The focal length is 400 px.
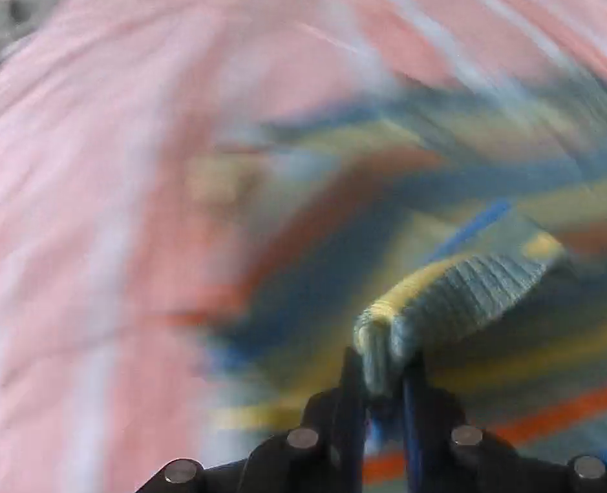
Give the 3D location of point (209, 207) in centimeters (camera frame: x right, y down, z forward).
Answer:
(-5.8, -2.4, 23.9)

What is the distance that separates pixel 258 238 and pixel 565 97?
25.5cm

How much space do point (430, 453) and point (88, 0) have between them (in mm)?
1449

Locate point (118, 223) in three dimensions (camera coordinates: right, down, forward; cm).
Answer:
(-12.6, -1.6, 24.8)

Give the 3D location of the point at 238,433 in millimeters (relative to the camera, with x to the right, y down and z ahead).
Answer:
(-30, 77, 153)

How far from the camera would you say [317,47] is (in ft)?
1.166

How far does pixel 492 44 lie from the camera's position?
0.317 meters

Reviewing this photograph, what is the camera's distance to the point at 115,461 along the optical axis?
155 millimetres

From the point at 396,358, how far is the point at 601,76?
345mm

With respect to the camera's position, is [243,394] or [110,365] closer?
[243,394]

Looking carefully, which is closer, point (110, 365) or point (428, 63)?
point (110, 365)

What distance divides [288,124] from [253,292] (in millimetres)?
139

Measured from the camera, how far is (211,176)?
0.843 feet

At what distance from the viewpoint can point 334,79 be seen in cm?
30.8

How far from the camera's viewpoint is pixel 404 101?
0.890 feet

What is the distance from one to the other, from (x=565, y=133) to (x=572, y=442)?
20.8 centimetres

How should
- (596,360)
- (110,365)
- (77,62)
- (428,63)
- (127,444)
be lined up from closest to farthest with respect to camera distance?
(596,360) → (127,444) → (110,365) → (428,63) → (77,62)

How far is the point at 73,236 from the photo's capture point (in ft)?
0.830

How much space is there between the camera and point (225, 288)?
19.9 cm

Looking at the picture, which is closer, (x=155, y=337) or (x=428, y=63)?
(x=155, y=337)

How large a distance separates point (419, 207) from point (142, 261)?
162 millimetres

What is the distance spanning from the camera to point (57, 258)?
24.5cm

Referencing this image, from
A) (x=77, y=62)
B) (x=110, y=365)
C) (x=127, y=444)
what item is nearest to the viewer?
(x=127, y=444)
